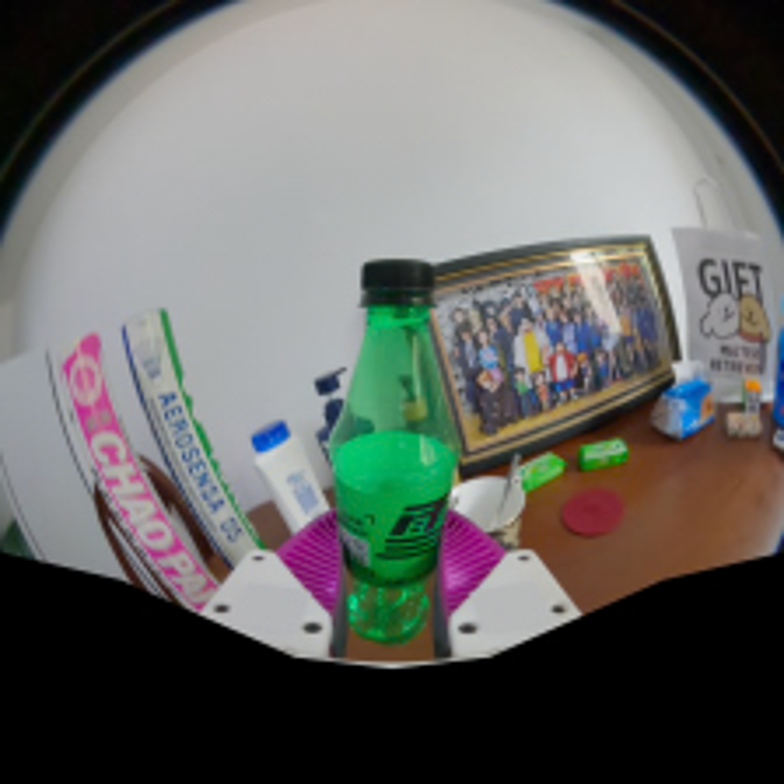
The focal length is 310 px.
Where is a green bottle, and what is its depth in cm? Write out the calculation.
Position in the image: (393, 446)
Endpoints: (330, 451), (456, 451)
Size in the image = 456 - 330 = 126 px
Physical size ≈ 4.4 cm
Distance = focal length · physical size / size in the image = 310 · 4.4 / 126 = 10.8 cm
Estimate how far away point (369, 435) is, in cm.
10.1
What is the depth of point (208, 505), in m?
0.292
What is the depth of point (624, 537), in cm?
24.5
